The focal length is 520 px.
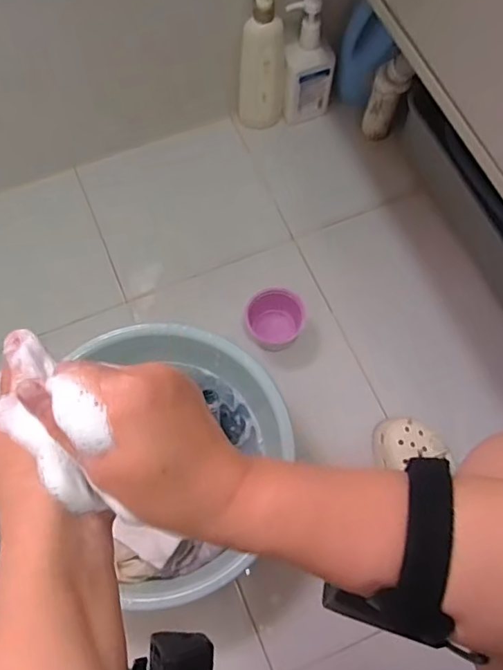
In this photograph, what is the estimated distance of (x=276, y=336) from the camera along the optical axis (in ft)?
2.704

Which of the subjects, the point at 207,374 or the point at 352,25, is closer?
the point at 207,374

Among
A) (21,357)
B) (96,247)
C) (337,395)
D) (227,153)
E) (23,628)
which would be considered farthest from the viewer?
(227,153)

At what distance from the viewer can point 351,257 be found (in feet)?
2.908

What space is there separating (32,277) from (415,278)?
0.624 metres

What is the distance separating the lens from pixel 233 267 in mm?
885

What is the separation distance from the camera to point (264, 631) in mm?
676

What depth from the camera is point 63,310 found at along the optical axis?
845 millimetres

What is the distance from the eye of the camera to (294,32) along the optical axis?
0.870 meters

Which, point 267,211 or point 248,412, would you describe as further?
point 267,211

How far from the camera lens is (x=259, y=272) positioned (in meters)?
0.879

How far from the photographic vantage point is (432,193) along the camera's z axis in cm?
91.7

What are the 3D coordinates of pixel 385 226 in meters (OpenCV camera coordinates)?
(0.228, -0.184, 0.912)

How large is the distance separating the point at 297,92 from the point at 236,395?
542 mm

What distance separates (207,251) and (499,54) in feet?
1.699

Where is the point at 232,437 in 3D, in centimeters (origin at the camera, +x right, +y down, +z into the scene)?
(-2.6, 14.0, 70.8)

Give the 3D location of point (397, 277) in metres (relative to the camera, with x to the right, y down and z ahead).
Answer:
(0.238, -0.092, 0.864)

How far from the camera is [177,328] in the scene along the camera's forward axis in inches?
27.32

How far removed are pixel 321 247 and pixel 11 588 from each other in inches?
29.33

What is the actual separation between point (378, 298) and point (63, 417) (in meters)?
0.682

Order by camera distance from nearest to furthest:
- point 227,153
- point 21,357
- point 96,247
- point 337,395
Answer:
point 21,357 → point 337,395 → point 96,247 → point 227,153

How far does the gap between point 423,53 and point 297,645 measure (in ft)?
2.388
